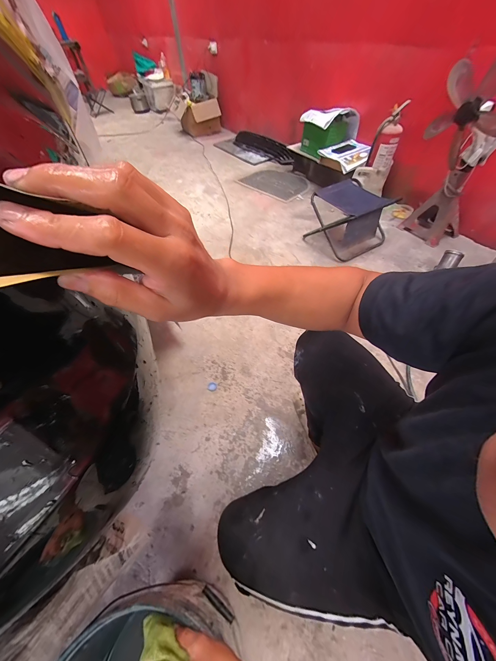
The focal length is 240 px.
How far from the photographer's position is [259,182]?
1.95 m

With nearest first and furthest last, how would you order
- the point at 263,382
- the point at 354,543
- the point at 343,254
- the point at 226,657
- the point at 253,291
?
the point at 253,291 → the point at 226,657 → the point at 354,543 → the point at 263,382 → the point at 343,254

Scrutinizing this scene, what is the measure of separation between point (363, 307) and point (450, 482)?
177 mm

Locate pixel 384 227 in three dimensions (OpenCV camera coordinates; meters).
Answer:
(0.853, -0.642, 1.509)

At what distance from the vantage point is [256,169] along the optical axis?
6.956 ft

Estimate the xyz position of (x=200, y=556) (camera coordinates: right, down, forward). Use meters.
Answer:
(-0.125, 0.595, 0.638)

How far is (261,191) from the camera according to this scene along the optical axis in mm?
1843

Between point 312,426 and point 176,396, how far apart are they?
1.659 feet

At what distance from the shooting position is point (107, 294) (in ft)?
0.52

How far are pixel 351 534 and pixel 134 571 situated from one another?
0.59 metres

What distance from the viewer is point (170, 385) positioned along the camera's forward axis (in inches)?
36.71

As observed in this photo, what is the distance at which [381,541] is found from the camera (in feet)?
1.09

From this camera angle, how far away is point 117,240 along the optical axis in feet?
0.41

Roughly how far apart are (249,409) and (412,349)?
704mm

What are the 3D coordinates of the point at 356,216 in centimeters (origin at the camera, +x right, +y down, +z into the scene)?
(51.0, -53.1, 113.3)

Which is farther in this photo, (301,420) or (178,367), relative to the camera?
(178,367)

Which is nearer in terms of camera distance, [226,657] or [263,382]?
[226,657]

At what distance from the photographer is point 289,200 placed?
1.77 m

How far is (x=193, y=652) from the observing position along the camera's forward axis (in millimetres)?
327

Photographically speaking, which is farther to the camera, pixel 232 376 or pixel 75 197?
pixel 232 376

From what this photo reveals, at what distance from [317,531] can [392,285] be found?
1.400 ft

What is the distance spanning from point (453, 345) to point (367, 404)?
0.31m

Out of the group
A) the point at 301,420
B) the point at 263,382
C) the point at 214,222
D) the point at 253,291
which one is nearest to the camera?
the point at 253,291
